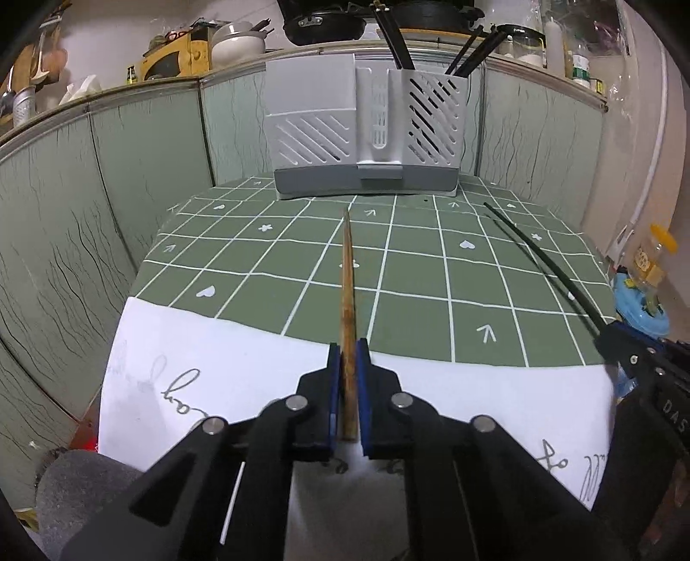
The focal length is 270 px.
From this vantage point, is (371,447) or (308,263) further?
(308,263)

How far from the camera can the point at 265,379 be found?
12.5 cm

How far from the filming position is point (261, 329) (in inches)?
5.96

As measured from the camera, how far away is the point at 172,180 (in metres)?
0.67

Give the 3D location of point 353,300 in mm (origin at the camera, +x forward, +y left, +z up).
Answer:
(162, -5, -8)

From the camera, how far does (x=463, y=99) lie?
0.23 m

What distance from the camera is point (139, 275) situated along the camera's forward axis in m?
0.20

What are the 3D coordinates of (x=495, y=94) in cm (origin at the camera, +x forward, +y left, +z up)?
(48.4, -40.0, 51.4)

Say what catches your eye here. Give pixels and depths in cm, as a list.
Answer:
- light grey plastic utensil holder [367,130]: 26.9 cm
- white cloth [242,371]: 12.8 cm
- green tablecloth [414,276]: 18.6 cm

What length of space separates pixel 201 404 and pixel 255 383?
0.03 metres

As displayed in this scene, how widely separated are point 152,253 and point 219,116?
74.9cm

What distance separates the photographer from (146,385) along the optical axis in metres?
0.11

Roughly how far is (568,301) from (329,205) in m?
0.26

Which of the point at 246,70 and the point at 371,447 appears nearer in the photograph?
the point at 371,447

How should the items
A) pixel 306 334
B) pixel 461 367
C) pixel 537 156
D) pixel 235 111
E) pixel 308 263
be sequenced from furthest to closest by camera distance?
pixel 235 111
pixel 537 156
pixel 308 263
pixel 306 334
pixel 461 367

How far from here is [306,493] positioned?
0.266ft

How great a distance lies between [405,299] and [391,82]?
243 mm

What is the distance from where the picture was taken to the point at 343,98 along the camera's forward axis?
0.25m
